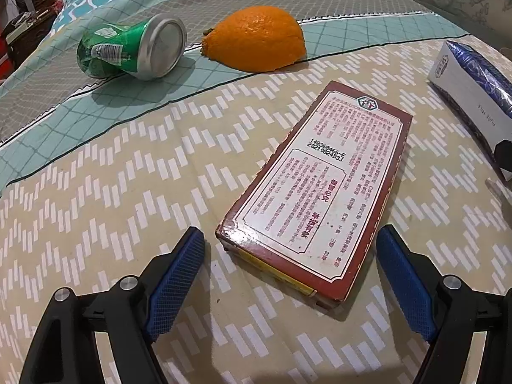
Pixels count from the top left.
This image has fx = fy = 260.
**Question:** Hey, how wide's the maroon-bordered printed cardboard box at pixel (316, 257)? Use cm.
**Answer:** It's about 5.8 cm across.

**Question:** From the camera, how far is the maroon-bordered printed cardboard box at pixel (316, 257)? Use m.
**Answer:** Around 0.096 m.

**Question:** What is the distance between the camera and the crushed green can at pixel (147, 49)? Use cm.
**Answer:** The camera is 15.7 cm from the crushed green can at pixel (147, 49).

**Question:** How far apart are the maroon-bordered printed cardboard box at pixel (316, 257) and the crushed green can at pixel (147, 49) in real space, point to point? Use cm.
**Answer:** I get 17.9 cm.

